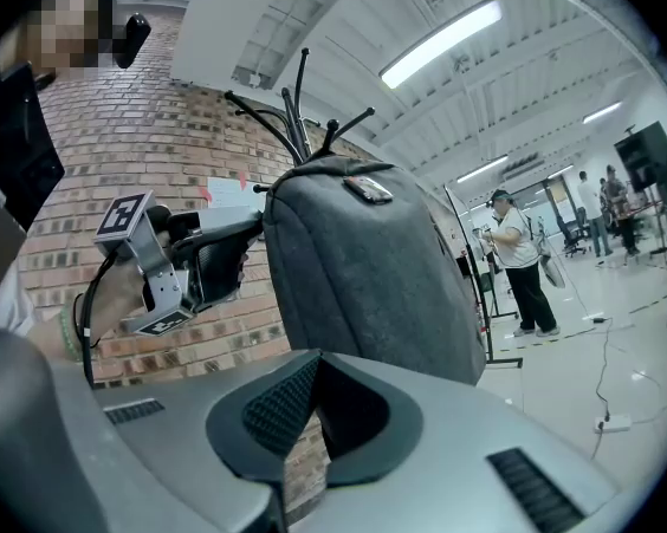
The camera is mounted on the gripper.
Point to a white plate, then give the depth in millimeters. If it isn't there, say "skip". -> skip
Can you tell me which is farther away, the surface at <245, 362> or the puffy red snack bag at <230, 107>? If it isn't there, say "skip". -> skip
What's the spatial distance between the surface at <234, 241> and the surface at <470, 155> (millimeters)? -> 4094
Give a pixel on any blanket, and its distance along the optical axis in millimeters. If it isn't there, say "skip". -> skip
How long would a straight line from the surface at <357, 290> to the surface at <377, 277> be (millimeters)? -> 23
